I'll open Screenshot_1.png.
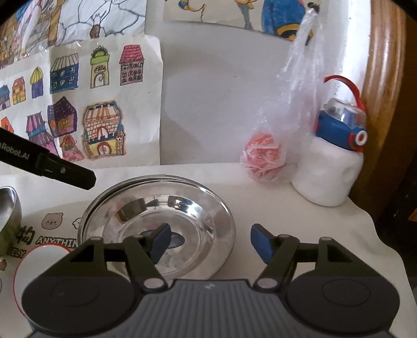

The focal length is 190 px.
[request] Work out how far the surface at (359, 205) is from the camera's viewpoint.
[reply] 30.3 centimetres
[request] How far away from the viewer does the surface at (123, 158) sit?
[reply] 30.8 centimetres
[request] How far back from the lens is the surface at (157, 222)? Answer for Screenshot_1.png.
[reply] 21.6 centimetres
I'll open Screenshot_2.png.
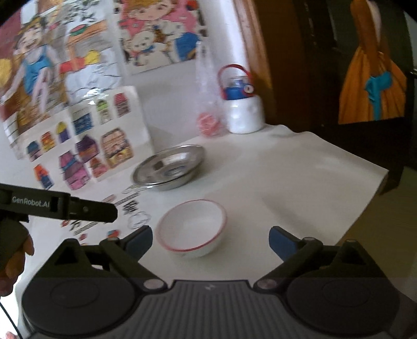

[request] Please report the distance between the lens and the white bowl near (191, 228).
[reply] 27.4 centimetres
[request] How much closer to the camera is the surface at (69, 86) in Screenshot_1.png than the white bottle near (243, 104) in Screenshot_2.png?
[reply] 25.2 centimetres
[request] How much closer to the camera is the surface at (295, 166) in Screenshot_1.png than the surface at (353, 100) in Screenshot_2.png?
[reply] 32.4 centimetres
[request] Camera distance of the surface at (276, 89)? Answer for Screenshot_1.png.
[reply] 23.0 centimetres
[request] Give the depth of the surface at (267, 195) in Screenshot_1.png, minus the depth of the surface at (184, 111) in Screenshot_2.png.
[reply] -26.3 centimetres
